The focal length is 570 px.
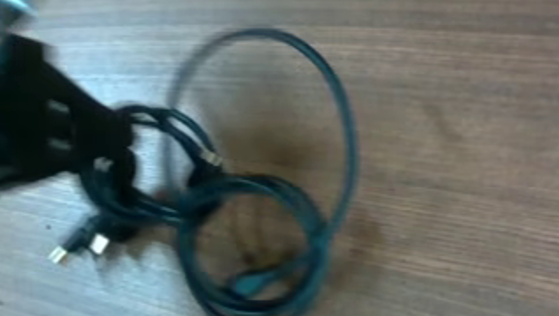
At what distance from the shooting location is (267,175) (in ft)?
1.279

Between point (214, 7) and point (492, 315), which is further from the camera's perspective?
point (214, 7)

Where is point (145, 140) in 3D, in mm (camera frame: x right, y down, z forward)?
(-102, -13, 425)

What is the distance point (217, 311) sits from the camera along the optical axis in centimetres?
37.7

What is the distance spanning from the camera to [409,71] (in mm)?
382

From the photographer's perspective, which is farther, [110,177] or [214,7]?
[214,7]

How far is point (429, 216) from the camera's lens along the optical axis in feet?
1.171

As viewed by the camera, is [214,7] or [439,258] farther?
[214,7]

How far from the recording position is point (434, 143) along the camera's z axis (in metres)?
0.367

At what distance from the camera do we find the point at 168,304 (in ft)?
1.273

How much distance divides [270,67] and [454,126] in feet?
0.414

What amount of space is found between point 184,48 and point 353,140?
0.492ft

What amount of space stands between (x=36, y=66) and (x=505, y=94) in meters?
0.267

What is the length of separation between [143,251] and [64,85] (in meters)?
0.154

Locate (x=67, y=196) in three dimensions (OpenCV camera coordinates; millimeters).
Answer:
(-168, 31, 434)

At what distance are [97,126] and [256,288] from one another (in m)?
0.147

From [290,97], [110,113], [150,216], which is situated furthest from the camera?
[290,97]

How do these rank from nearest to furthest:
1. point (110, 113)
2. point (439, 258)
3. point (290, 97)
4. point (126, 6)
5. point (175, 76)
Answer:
1. point (110, 113)
2. point (439, 258)
3. point (290, 97)
4. point (175, 76)
5. point (126, 6)

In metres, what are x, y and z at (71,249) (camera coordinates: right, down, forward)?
(-0.159, 0.071, 0.419)

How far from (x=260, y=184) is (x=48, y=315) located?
0.640 ft

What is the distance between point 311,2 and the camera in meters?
0.414

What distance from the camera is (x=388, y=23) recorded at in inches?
15.51

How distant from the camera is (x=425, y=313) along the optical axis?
13.56 inches
